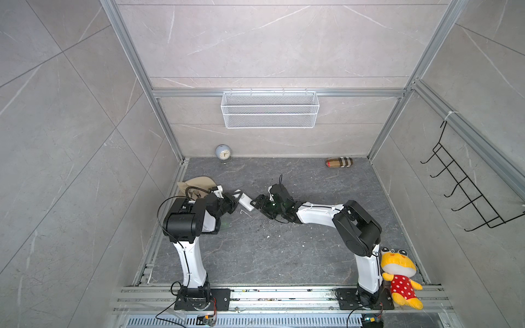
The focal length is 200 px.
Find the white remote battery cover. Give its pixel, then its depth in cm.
(241, 210), 99.4 cm
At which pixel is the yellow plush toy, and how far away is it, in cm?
(398, 268), 76.8 cm
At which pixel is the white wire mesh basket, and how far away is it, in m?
(238, 113), 0.953 m
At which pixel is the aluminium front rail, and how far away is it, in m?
(131, 299), 0.763 m
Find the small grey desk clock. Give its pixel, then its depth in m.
(222, 152), 1.159 m
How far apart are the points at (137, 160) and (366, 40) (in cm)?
106.2
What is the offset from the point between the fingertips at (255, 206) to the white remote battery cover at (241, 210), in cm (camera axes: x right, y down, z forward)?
-7.2, 3.0, 5.7
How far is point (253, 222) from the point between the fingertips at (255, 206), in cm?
8.3
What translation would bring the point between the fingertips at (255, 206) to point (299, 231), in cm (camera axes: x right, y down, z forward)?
20.4, 11.7, -0.9
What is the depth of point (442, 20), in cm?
73.4
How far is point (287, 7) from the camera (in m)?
0.703
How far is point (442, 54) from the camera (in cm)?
77.5
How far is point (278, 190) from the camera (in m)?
0.740
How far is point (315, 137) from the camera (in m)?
1.158
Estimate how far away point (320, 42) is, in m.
0.785
